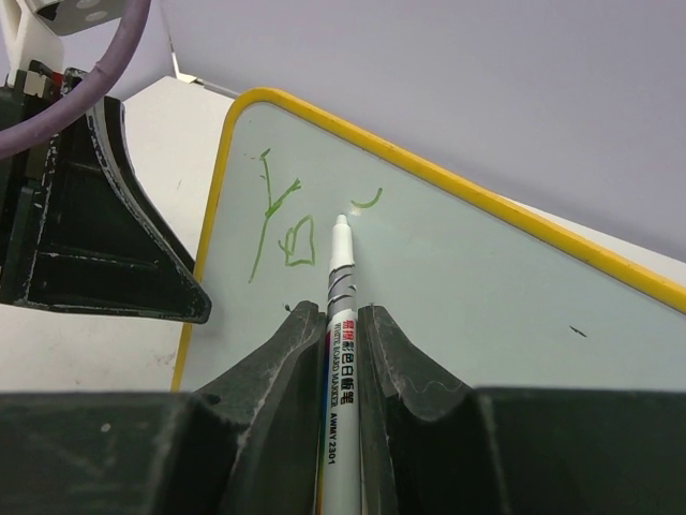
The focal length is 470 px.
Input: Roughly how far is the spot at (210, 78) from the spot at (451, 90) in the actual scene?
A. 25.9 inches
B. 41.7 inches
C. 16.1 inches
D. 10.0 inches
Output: C
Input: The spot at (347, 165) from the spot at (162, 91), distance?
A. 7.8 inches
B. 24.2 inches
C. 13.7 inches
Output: B
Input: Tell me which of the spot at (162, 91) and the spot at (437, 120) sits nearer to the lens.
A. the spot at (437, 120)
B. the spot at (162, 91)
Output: A
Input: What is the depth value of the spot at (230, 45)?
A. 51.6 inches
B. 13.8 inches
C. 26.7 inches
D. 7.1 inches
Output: C
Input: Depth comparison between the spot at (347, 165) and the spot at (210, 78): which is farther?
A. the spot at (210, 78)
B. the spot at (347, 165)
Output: A
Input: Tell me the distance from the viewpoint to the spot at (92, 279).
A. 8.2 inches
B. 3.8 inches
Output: A
